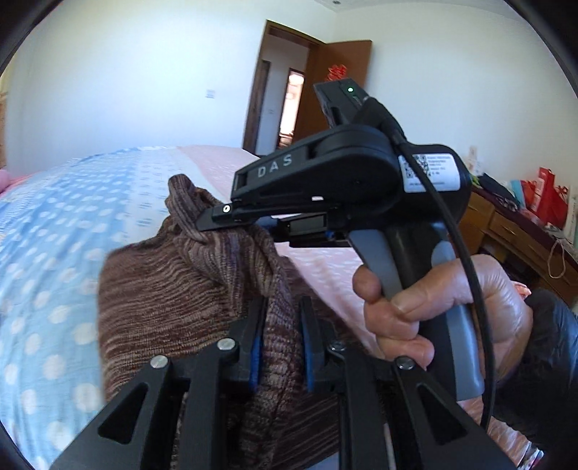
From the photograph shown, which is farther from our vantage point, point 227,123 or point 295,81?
point 295,81

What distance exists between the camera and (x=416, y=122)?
148.1cm

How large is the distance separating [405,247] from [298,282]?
6.96 inches

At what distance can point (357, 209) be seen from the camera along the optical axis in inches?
4.14

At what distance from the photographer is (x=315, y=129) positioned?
2397mm

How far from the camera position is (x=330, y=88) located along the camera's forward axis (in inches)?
4.95

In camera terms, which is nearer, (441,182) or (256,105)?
(441,182)

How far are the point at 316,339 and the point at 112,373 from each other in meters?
0.131

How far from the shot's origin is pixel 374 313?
9.8cm

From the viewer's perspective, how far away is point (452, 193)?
7.5 centimetres

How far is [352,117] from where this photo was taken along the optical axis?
110mm

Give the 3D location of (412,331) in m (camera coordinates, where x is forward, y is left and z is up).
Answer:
(0.086, -0.061, -0.040)

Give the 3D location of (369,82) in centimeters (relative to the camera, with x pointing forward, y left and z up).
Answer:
(172.4, -91.1, 173.0)

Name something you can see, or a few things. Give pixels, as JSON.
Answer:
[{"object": "bed", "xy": [54, 224]}]

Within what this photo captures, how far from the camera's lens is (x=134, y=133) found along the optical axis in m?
1.505

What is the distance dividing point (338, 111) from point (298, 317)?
123mm

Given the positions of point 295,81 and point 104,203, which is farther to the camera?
point 295,81

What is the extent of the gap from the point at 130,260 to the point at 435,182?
0.243 meters
